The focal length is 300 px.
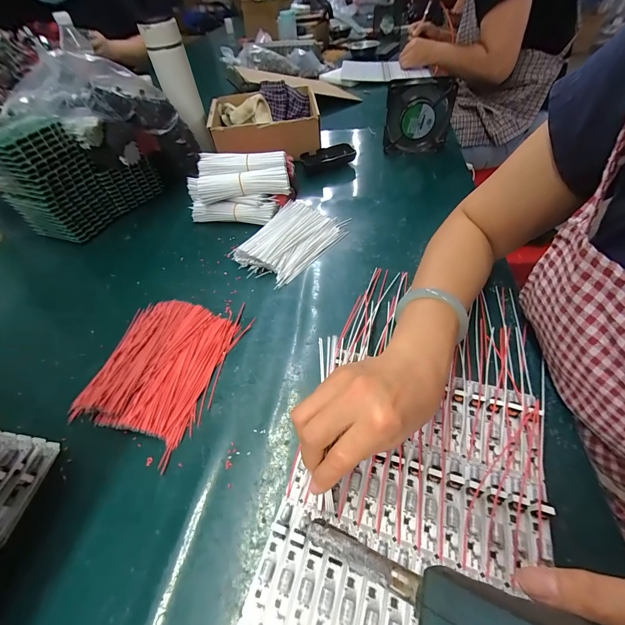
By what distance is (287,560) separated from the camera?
0.222 meters

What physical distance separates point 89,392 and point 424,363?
12.79 inches

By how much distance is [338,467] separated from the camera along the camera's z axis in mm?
211

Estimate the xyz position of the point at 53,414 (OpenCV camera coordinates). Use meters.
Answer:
(-0.266, 0.105, 0.309)

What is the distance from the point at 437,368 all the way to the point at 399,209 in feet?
1.110

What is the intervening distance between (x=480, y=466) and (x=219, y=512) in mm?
219

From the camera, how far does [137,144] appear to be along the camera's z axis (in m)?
0.493

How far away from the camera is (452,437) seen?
0.876ft

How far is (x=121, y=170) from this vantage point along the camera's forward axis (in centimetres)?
49.8

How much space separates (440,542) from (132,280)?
46.3cm

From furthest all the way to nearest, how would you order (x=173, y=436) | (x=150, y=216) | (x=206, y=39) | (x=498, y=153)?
(x=206, y=39)
(x=498, y=153)
(x=150, y=216)
(x=173, y=436)

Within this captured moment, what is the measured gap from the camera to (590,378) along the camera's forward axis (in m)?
0.226

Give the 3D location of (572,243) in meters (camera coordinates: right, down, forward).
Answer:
(0.197, -0.052, 0.228)

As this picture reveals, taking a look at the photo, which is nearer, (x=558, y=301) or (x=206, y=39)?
(x=558, y=301)

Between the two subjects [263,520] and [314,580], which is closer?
[314,580]

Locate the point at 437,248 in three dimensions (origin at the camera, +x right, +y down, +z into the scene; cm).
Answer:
(14.3, -7.4, 34.5)

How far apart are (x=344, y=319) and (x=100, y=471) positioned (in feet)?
0.924

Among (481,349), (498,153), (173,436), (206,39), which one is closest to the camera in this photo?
(173,436)

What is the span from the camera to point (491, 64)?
83.6 cm

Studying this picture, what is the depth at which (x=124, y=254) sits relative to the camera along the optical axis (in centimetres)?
47.3

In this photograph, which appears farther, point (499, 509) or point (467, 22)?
point (467, 22)

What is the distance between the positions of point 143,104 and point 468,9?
1.121 meters

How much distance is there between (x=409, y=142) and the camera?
61.2cm
